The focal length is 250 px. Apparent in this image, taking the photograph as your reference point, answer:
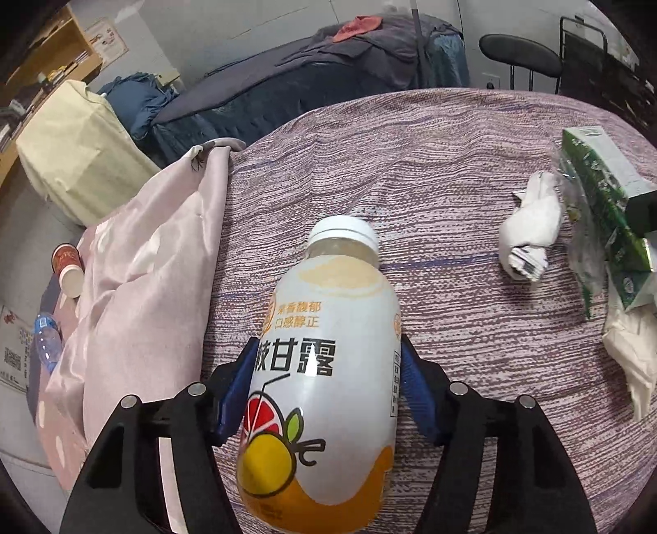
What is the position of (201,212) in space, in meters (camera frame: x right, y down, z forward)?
(-0.131, -0.063, 0.227)

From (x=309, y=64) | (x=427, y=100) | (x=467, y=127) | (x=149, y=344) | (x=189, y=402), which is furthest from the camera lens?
(x=309, y=64)

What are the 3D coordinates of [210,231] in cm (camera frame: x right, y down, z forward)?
(-11.0, -4.1, 21.3)

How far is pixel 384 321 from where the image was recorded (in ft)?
0.30

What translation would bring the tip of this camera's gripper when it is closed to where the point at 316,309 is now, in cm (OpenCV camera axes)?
(-0.4, -2.3, -4.5)

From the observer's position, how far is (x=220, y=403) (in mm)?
65

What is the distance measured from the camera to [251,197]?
0.809 feet

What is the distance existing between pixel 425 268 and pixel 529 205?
0.07 metres

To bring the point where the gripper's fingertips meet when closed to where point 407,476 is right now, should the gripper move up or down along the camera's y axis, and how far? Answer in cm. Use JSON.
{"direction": "down", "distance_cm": 6.6}

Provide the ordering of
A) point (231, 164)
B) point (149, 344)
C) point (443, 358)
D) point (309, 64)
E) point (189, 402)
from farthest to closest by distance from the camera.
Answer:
point (309, 64)
point (231, 164)
point (149, 344)
point (443, 358)
point (189, 402)

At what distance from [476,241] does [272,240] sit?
15.2cm

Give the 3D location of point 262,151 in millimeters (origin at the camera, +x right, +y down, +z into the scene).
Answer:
(-86, -157, 286)

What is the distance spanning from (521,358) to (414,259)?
0.09 meters

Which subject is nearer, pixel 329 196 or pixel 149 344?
pixel 149 344

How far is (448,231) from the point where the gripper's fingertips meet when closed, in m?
0.10

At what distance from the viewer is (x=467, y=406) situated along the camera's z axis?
2.43 inches

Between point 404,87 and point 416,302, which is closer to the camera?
point 416,302

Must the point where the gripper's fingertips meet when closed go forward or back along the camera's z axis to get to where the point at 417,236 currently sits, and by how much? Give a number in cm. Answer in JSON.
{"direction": "forward", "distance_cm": 2.2}

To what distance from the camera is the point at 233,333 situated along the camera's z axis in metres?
0.17

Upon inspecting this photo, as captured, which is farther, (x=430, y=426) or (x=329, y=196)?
(x=329, y=196)

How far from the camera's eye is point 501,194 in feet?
0.46

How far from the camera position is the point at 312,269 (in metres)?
0.10

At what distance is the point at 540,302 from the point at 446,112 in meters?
0.20

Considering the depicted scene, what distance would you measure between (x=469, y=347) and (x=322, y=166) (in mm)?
192

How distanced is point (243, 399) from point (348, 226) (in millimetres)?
89

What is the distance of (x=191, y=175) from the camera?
0.28m

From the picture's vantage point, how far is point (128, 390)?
12.5 centimetres
